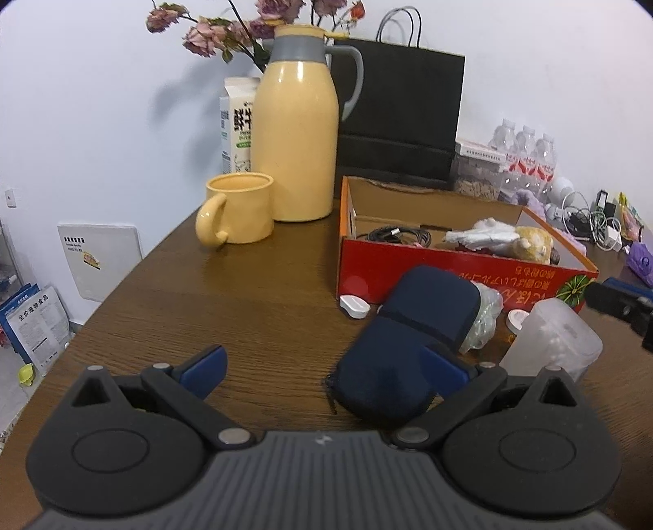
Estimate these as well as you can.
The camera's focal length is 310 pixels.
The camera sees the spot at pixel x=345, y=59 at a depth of 46.7 cm.
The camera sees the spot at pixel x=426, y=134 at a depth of 51.7 cm.
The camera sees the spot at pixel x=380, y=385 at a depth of 19.1 cm.
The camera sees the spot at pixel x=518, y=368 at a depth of 18.9 cm.
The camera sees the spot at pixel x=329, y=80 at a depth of 40.1 cm.
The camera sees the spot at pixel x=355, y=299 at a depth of 29.1 cm.
